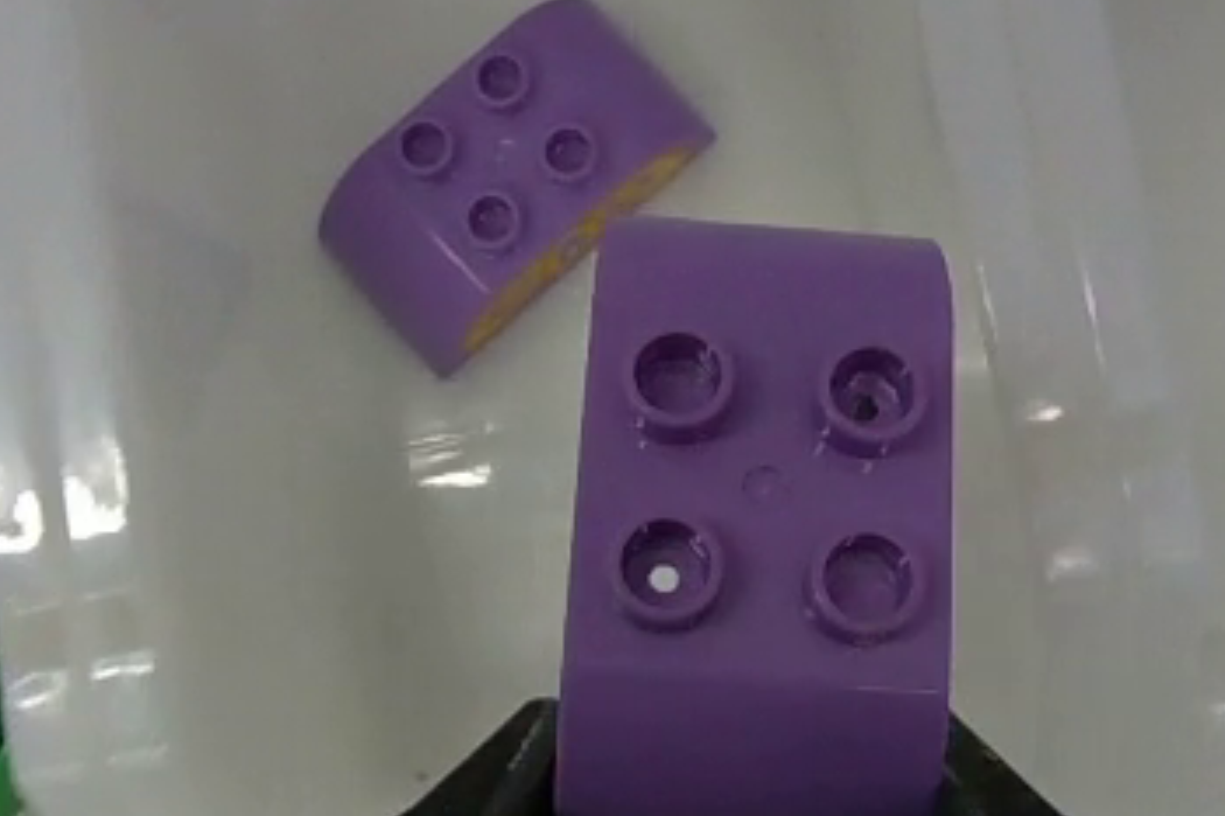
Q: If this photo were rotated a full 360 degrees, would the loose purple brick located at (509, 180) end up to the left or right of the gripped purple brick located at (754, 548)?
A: Left
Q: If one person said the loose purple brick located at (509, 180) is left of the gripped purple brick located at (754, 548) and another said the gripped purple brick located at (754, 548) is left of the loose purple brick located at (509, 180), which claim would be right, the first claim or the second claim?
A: The first claim
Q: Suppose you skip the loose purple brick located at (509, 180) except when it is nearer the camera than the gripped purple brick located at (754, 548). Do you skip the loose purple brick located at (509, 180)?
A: Yes
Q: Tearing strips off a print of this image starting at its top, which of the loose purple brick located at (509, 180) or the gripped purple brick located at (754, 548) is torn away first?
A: The loose purple brick
